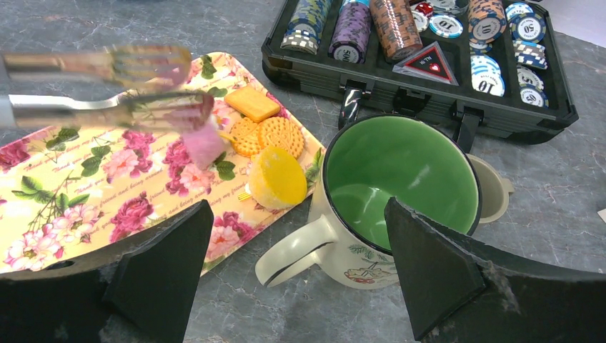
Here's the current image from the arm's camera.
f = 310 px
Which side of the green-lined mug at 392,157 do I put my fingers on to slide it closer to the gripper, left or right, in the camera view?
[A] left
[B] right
B
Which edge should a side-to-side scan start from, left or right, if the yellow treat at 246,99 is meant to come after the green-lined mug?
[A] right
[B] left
A
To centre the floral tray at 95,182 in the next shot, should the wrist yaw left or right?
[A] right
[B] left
B
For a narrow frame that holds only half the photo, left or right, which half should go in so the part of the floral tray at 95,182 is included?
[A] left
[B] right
A
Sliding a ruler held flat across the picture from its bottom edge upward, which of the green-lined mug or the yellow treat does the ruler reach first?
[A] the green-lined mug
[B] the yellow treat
A
